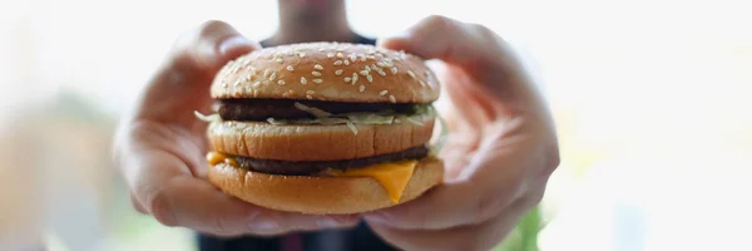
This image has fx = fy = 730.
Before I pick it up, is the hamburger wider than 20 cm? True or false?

False

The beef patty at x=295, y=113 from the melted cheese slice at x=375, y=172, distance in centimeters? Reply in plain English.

About 4.4 cm.

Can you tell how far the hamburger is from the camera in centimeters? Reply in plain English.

Somewhere near 31.6 cm.

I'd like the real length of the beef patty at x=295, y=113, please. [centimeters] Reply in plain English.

Maybe 8.9 cm.

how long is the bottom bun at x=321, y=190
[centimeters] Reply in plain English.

Around 10.0 cm, longest side.

